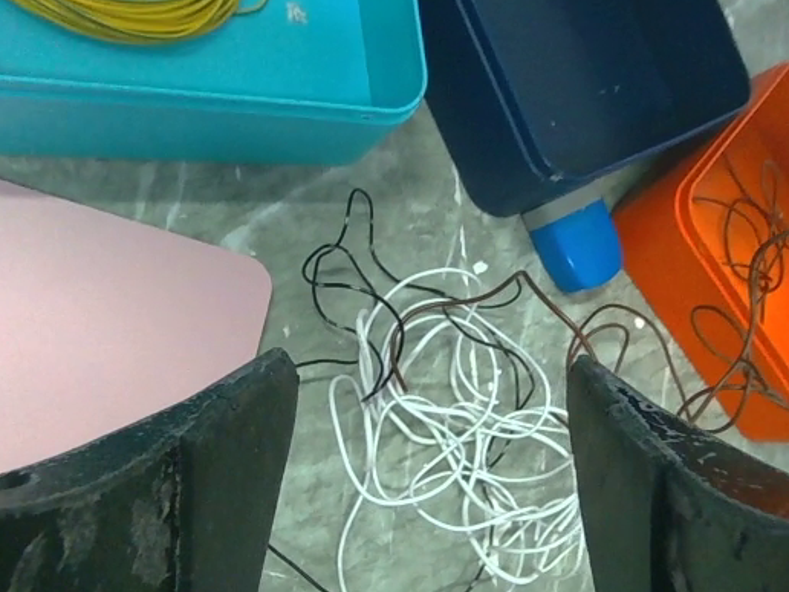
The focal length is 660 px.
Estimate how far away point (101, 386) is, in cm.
24.1
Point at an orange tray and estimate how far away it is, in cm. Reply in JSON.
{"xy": [785, 158], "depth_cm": 48.1}
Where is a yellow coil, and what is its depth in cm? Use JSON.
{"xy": [132, 19], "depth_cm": 26.0}
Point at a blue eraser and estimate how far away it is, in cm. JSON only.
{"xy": [578, 242], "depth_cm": 34.6}
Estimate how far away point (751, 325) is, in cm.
35.3
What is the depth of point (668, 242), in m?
0.355
